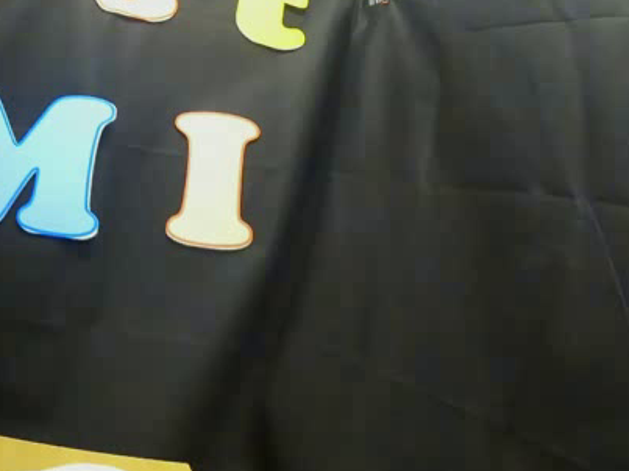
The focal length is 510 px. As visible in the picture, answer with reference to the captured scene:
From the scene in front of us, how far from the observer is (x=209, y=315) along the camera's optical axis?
34.51 inches

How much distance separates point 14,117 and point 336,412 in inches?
31.99

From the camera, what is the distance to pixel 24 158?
2.399ft

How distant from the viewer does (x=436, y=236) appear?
0.871 meters

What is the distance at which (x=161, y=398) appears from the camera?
81.9cm

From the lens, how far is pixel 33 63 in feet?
2.532

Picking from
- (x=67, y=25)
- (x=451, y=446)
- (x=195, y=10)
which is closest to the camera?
(x=451, y=446)

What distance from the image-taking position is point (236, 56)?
3.277 feet

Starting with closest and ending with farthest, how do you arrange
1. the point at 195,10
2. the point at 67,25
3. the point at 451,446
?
the point at 451,446
the point at 67,25
the point at 195,10

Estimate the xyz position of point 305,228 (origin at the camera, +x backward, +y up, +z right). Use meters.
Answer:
(-1.016, 0.015, -0.018)

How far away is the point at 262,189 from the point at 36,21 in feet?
1.888

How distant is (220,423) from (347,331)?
31.3 centimetres

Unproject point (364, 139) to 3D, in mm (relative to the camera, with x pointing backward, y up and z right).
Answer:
(-1035, 220, 117)

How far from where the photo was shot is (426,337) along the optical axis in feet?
2.656

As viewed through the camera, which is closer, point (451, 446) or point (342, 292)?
point (451, 446)

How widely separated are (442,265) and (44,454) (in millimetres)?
713

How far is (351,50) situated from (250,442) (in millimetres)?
1002

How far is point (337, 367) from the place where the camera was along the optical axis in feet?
2.881

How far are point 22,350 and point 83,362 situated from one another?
0.356 feet

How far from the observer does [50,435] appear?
0.708 metres

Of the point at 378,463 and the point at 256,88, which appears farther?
the point at 256,88

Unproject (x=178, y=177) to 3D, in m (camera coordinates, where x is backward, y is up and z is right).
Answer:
(-0.876, 0.120, -0.238)

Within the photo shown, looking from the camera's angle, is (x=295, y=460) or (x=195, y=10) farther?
(x=195, y=10)
